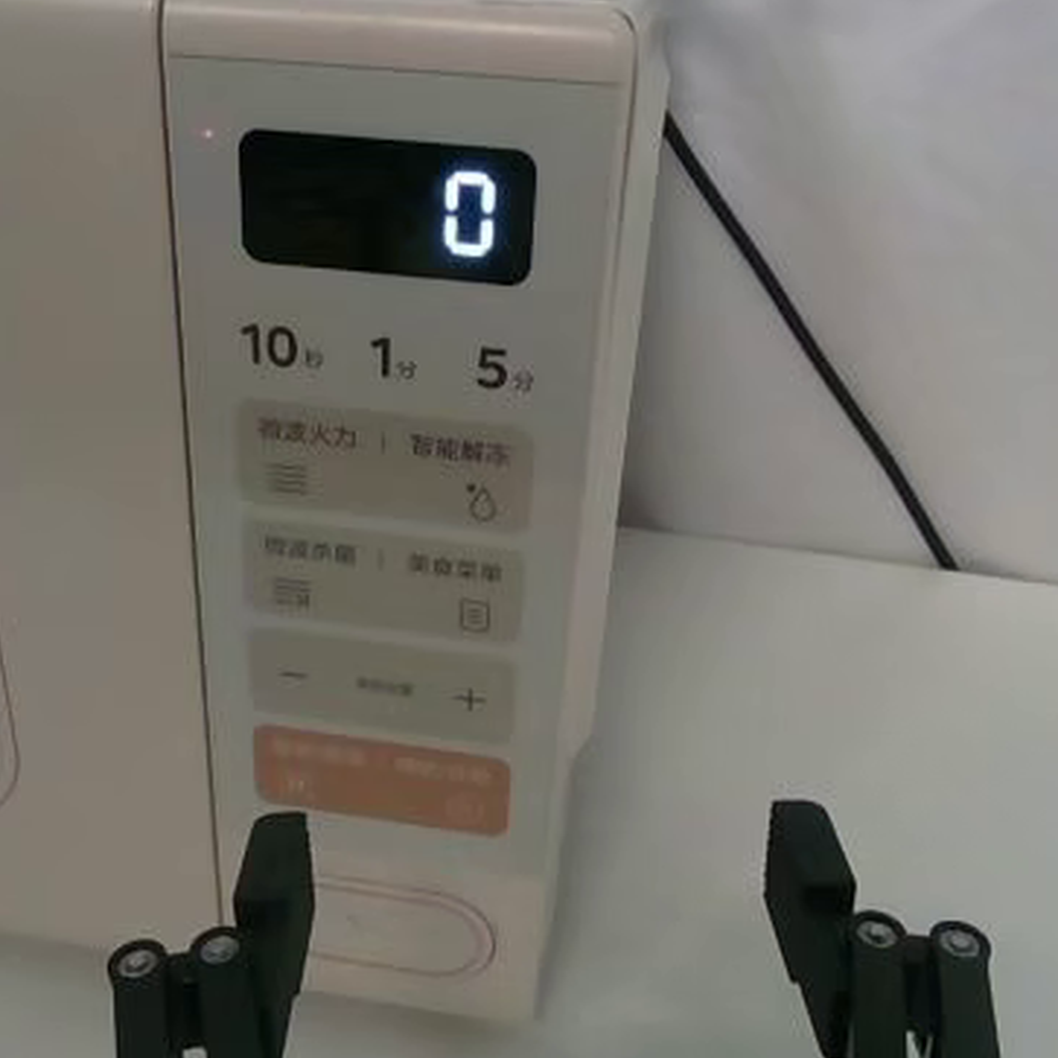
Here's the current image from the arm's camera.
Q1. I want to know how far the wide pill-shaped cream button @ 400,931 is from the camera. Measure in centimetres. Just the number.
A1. 28.9

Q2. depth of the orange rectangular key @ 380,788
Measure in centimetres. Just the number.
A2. 26.8

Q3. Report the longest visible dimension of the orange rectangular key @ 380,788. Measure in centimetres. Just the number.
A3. 6.1

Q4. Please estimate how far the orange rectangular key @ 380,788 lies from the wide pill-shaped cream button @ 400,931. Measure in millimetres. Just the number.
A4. 47

